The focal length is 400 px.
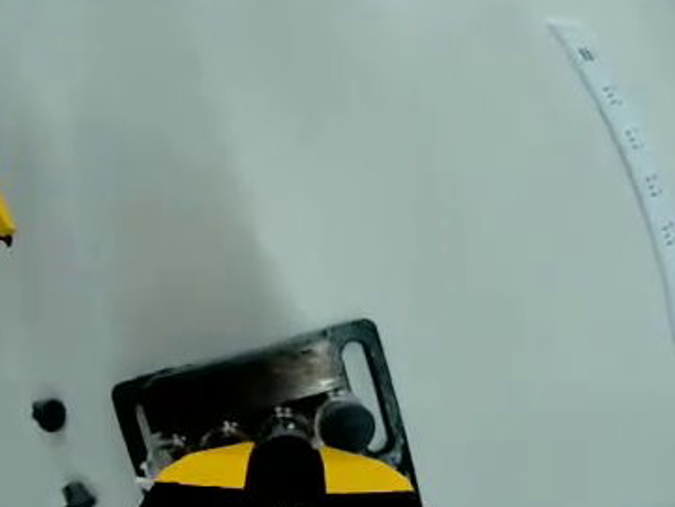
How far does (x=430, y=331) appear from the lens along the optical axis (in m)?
0.20

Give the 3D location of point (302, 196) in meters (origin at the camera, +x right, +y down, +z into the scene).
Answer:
(-0.018, -0.030, 0.205)

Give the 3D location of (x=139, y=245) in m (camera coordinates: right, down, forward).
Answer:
(-0.100, -0.005, 0.185)

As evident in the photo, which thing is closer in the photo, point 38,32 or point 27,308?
point 27,308

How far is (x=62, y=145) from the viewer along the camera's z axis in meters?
0.19

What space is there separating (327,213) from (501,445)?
0.543 ft

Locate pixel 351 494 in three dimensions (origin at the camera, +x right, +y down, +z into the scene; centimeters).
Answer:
(0.5, 5.3, 7.7)

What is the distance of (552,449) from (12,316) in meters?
0.33

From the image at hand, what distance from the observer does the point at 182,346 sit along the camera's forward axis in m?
0.18

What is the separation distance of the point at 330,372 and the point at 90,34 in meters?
0.26

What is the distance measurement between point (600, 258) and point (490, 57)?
0.16m

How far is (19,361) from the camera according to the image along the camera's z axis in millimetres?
160

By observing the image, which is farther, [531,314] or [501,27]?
[501,27]

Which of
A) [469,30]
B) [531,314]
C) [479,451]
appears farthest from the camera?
[469,30]

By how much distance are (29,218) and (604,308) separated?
0.37 metres

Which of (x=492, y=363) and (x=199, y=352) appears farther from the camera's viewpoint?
(x=492, y=363)

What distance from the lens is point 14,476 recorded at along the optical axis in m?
0.14

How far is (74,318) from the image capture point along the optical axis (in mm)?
171

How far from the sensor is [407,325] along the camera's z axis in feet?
0.66

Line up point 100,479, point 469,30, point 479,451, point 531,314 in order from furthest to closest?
point 469,30 → point 531,314 → point 479,451 → point 100,479

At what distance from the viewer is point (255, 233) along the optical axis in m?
0.20

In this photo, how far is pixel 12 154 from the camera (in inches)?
7.10
